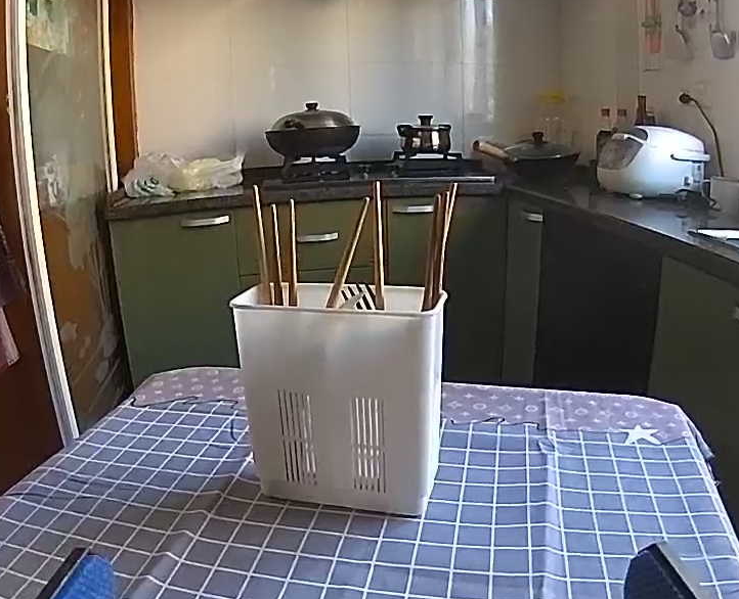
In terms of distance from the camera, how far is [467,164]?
2.240m

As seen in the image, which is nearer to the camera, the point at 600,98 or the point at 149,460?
the point at 149,460

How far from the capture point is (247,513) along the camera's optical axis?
1.479ft

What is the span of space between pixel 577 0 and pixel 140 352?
6.994 ft

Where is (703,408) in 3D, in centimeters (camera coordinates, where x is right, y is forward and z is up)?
(62.2, 104.4, -18.5)

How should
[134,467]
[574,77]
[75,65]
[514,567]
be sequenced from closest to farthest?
1. [514,567]
2. [134,467]
3. [75,65]
4. [574,77]

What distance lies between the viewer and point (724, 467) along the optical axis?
974 millimetres

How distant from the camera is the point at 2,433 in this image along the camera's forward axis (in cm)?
143.0

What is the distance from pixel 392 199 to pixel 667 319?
1.020m

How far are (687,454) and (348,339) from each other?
335 millimetres

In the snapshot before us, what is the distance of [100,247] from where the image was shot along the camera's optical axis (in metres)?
1.853

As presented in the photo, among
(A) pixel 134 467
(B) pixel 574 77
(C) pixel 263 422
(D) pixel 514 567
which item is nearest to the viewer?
(D) pixel 514 567

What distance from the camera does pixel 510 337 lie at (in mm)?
2092

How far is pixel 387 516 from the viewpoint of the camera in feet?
1.465

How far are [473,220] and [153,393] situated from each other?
1500 mm

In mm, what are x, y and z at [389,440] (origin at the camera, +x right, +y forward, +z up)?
(14, 426, -96)

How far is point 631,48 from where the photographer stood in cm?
201.0

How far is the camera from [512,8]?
2380 millimetres

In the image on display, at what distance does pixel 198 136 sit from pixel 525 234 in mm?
1283

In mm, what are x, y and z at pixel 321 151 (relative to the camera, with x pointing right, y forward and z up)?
(-157, 2073, 497)

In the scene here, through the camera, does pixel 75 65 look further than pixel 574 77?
No

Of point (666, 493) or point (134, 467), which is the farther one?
point (134, 467)

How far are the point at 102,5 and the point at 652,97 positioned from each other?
187.8cm
